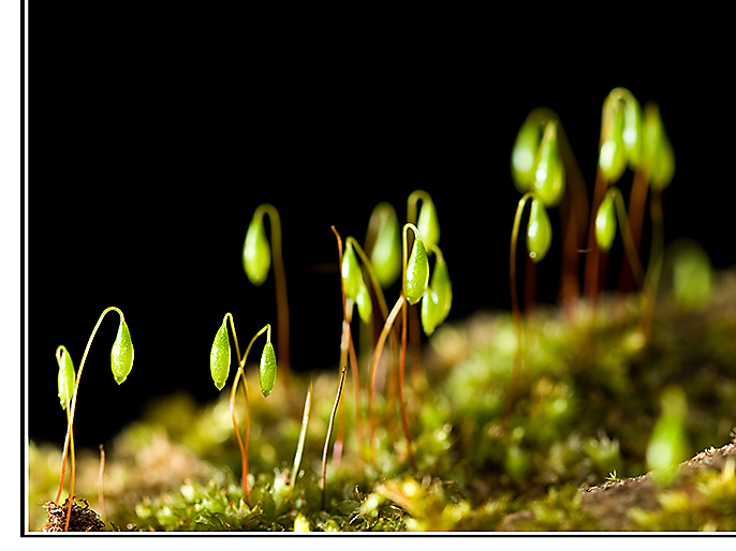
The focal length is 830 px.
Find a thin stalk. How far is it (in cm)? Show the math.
Location: (516, 301)
Edges: (508, 417), (525, 194)
Apparent size = √((525 − 508)² + (417 − 194)²) = 224 px
Physical size ≈ 1.2 cm
Depth = focal length × physical size / apparent size = 830 × 1.2 / 224 = 4.4 cm
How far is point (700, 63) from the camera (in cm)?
6.5
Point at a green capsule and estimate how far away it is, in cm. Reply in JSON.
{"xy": [657, 149], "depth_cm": 5.0}
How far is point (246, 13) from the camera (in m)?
0.056
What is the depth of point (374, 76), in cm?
6.3
